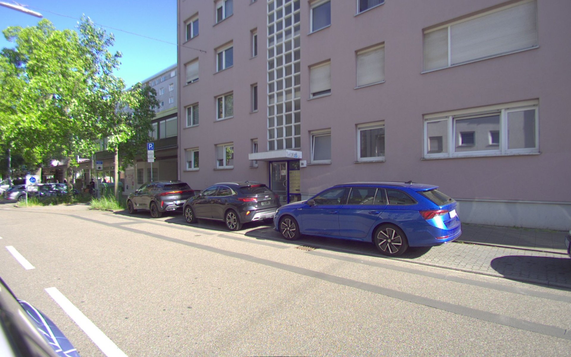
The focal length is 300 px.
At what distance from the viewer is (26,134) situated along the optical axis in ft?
65.1

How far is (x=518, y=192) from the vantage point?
8076 mm

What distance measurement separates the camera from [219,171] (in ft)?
55.6

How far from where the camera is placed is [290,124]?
13529 millimetres

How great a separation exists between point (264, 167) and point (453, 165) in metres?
8.18

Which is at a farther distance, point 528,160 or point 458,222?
point 528,160

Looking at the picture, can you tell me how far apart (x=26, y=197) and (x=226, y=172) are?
15.6 m

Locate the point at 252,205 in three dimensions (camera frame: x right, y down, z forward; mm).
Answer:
(-863, 831, 9101)

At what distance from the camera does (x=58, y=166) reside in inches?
1649

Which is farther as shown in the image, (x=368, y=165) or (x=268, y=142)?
(x=268, y=142)

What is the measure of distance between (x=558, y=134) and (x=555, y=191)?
4.63 ft

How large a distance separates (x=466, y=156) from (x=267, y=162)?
8.36 m

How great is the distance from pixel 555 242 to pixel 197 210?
1004 cm

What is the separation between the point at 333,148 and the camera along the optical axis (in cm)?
1193

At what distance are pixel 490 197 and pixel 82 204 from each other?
2477 centimetres

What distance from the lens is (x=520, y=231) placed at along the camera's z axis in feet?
25.0

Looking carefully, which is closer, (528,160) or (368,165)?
(528,160)

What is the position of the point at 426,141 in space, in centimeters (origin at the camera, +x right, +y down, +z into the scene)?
(482, -115, 984)

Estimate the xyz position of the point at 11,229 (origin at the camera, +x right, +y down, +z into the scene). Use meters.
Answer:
(-9.41, 1.75, 10.36)

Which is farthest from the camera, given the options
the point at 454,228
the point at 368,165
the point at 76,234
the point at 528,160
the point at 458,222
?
the point at 368,165

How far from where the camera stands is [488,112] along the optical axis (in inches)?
347

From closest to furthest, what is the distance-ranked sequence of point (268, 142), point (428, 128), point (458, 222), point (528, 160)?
1. point (458, 222)
2. point (528, 160)
3. point (428, 128)
4. point (268, 142)

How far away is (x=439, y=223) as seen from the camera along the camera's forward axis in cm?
544
